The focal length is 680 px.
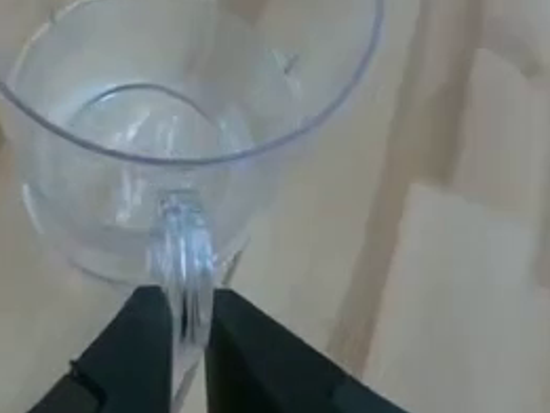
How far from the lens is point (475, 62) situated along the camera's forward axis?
0.921ft

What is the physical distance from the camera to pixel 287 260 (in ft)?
0.695

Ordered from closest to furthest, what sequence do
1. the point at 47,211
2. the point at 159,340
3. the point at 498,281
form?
the point at 159,340 < the point at 47,211 < the point at 498,281

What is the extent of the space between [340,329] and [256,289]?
27 mm

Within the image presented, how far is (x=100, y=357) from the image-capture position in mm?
77

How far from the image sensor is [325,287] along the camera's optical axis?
8.32 inches

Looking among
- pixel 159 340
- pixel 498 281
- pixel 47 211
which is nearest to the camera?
pixel 159 340

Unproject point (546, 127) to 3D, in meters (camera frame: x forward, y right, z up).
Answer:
(0.274, 0.096, 0.029)

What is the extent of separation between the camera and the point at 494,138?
0.264m

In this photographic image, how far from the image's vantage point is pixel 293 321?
0.203 meters

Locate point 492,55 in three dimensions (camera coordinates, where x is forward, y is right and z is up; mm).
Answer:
(285, 80, 58)

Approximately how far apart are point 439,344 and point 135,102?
0.114m

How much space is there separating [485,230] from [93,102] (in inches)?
5.27

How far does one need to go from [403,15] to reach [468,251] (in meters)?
0.101

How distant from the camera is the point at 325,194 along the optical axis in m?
0.228

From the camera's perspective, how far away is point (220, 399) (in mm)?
86

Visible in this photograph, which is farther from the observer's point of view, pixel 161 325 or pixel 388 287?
pixel 388 287

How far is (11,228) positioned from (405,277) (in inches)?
4.73

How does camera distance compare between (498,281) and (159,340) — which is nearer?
(159,340)

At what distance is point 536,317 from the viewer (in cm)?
23.1

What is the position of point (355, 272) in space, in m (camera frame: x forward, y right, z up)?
(0.217, 0.023, -0.020)

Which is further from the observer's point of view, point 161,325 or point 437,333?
point 437,333
